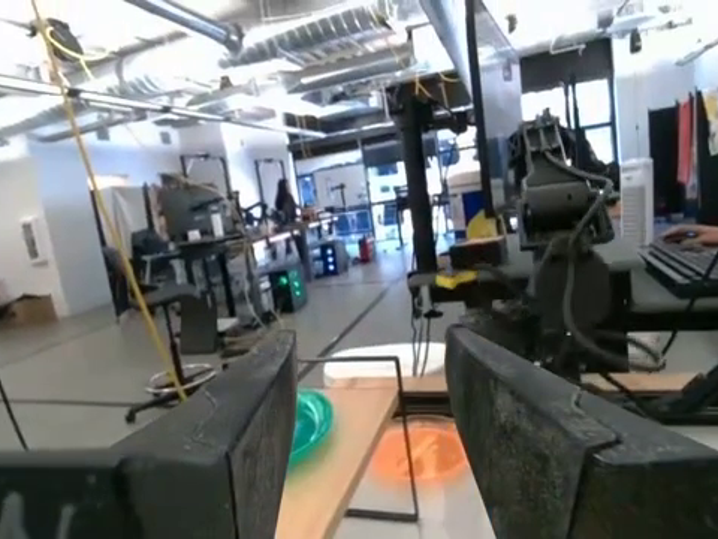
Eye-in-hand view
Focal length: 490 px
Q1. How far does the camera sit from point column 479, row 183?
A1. 47.5 inches

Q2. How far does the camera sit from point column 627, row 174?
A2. 123.6 inches

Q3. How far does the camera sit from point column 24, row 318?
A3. 209.3 inches

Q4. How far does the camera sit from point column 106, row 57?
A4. 175.1 inches

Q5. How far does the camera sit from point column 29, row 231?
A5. 207.6 inches

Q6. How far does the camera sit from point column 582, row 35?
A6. 204.2 inches

